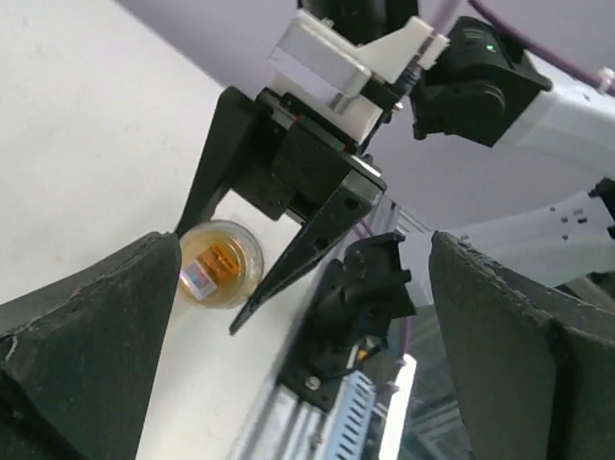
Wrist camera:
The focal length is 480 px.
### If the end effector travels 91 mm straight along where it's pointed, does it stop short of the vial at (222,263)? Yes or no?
No

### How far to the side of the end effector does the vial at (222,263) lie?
39 mm left

